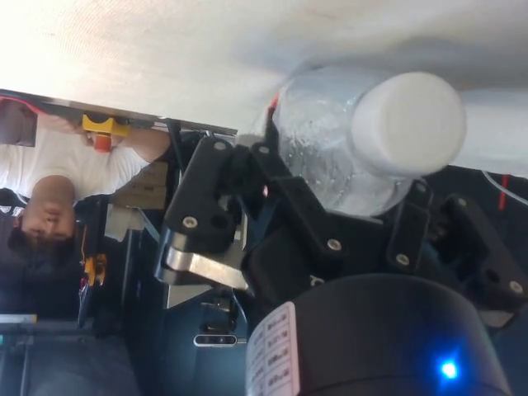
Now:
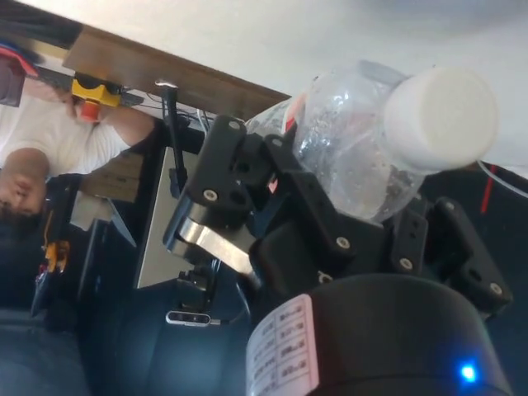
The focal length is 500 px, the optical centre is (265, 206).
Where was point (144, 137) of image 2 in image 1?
[162, 153]
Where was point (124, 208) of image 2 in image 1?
[154, 216]
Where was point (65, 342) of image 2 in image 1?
[114, 348]
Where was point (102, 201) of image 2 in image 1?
[133, 211]
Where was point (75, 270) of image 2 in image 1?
[115, 279]
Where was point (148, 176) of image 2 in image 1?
[174, 182]
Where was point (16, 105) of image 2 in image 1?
[32, 145]
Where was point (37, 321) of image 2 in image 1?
[85, 330]
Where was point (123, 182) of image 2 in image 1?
[151, 191]
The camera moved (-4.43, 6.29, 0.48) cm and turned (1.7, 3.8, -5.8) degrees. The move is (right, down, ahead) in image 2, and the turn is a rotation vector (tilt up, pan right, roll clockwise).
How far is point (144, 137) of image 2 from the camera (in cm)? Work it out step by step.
In image 1: (162, 153)
Lens distortion: small
Without the rotation = (162, 153) rotated by (-1.7, -3.8, 5.8) degrees = (133, 155)
Shift in y = 155 - 137 = 18 px
Pixels from centre = 155 - 206 = -51 px
Depth = (focal length × move down - pixels from centre × move ahead) / shift = (500 × 6.29 - (-51) × 0.48) / 18 = (3145 - (-24.48)) / 18 = 3169.48 / 18 = 176.1 cm
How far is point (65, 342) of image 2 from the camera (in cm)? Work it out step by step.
In image 1: (114, 348)
Lens distortion: small
Without the rotation = (114, 348) rotated by (-1.7, -3.8, 5.8) degrees = (61, 349)
Shift in y = 349 - 342 = 7 px, too small to triangulate
Depth by eye ≈ 413.0 cm
